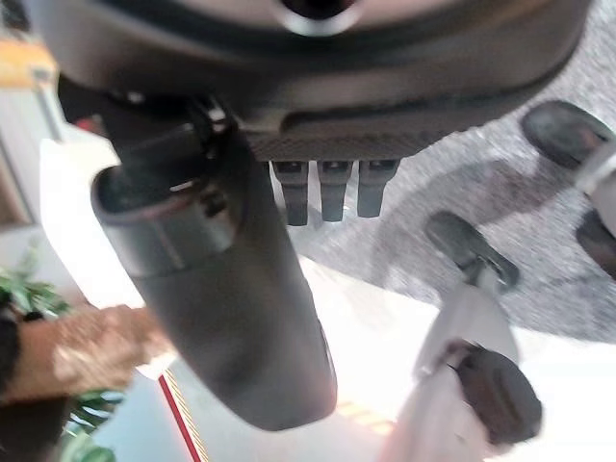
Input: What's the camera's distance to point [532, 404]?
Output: Approximately 29.3 centimetres
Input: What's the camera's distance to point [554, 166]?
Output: Approximately 48.4 centimetres
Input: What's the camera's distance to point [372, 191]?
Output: Approximately 13.7 centimetres
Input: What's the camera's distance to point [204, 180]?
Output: Approximately 6.2 centimetres
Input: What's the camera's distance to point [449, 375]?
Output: Approximately 30.9 centimetres
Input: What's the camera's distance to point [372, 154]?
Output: Approximately 8.5 centimetres
